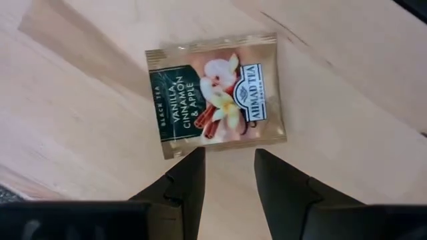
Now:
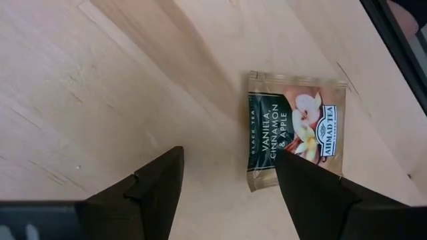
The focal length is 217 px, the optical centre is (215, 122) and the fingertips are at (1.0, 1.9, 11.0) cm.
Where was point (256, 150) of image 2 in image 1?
[167, 122]
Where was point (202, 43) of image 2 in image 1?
[102, 36]
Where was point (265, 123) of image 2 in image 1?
[172, 96]
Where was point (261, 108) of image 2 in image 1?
[167, 82]
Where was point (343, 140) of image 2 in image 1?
[278, 100]
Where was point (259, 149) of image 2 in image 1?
[172, 121]
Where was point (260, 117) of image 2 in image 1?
[167, 91]
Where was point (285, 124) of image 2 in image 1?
[194, 93]
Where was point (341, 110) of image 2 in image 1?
[270, 67]
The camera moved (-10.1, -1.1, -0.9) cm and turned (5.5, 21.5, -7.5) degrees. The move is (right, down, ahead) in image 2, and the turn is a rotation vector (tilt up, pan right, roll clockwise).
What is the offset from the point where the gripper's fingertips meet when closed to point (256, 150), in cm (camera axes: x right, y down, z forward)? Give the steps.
Same point in image 1: (167, 122)
Lens distortion: small
Corrected for the turn = (167, 122) rotated by (-5.5, -21.5, 7.5) degrees = (68, 131)
Parallax in x = 68 - 256 = -188 px
Pixels from centre = 68 - 215 = -147 px
Depth = (focal length * move right - pixels from centre * move ahead) / parallax = (217 * (-10.1) - (-147) * (-0.9)) / (-188) = (-2191.7 - 132.3) / (-188) = -2324 / (-188) = 12.4 cm
Right of the camera = (x - centre x) * depth / focal length = (256 - 215) * 12.4 / 217 = 2.3 cm
Down from the camera = (y - centre y) * depth / focal length = (150 - 122) * 12.4 / 217 = 1.6 cm
From the fingertips = (right, down, depth) - fingertips = (2.3, 1.6, 12.4) - (1.0, 1.9, 11.0) = (1.3, -0.3, 1.4) cm
Would the fingertips close on that exact spot? maybe
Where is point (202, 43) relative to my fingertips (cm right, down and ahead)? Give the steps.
Same point in image 1: (102, 36)
Lens distortion: small
Corrected for the turn = (102, 36) rotated by (-5.5, -21.5, 7.5) degrees = (-8, 12)
Parallax in x = -8 - 202 = -210 px
Pixels from centre = -8 - 215 = -223 px
Depth = (focal length * move right - pixels from centre * move ahead) / parallax = (217 * (-10.1) - (-223) * (-0.9)) / (-210) = (-2191.7 - 200.7) / (-210) = -2392.4 / (-210) = 11.4 cm
Right of the camera = (x - centre x) * depth / focal length = (202 - 215) * 11.4 / 217 = -0.7 cm
Down from the camera = (y - centre y) * depth / focal length = (43 - 122) * 11.4 / 217 = -4.2 cm
From the fingertips = (right, down, depth) - fingertips = (-0.7, -4.2, 11.4) - (1.0, 1.9, 11.0) = (-1.7, -6.1, 0.4) cm
Would the fingertips close on that exact spot? no
